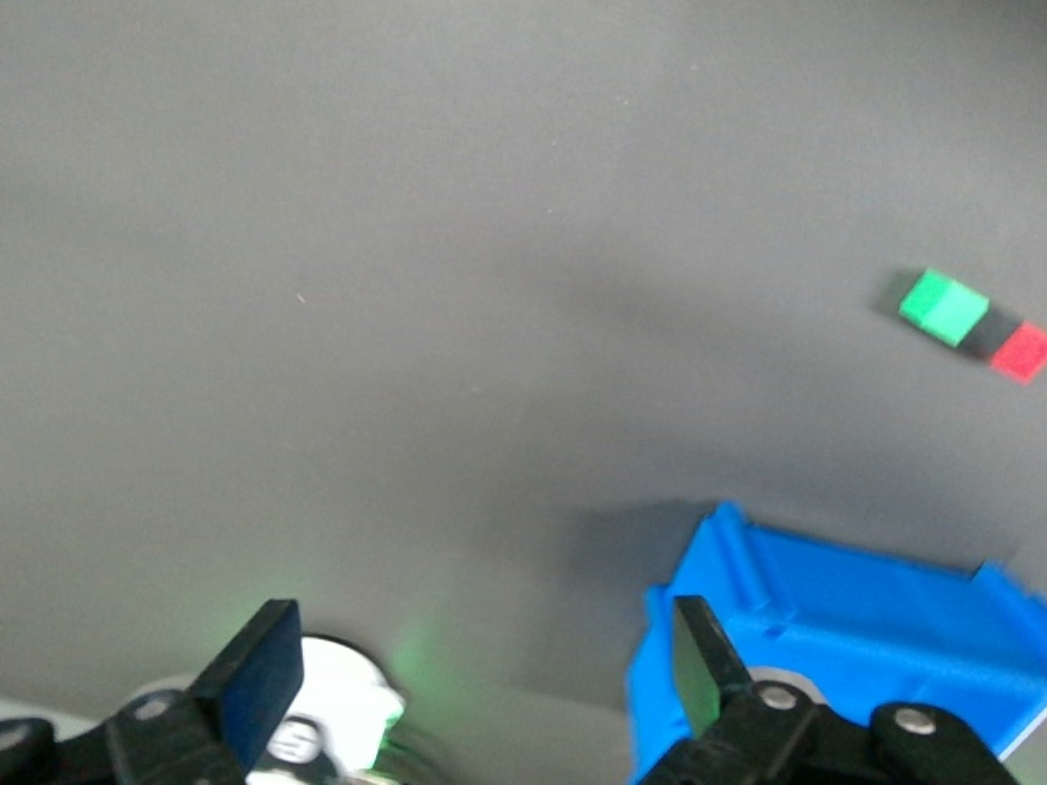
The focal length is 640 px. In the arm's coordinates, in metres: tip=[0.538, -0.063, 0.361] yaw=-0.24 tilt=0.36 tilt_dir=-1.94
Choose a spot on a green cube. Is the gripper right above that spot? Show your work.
Green cube: at (943, 306)
Spot straight below the gripper: (536, 278)
Offset right in the image ≈ 0.295 m
Offset up in the image ≈ -0.011 m
Image right, in the arm's axes = (cos(yaw), sin(yaw)) = (cos(-0.24), sin(-0.24)) = (0.971, -0.238)
Image up, in the arm's axes = (-sin(yaw), cos(yaw)) = (0.238, 0.971)
Move = offset right × image right + offset up × image up = 0.295 × (0.971, -0.238) + (-0.011) × (0.238, 0.971) = (0.284, -0.081) m
Goal = tip + move = (0.538, -0.063) + (0.284, -0.081) = (0.822, -0.144) m
Distance to move = √(0.284² + (-0.081)²) = 0.295 m
Lined up (within 0.02 m)? 0.295 ≥ 0.02, so no
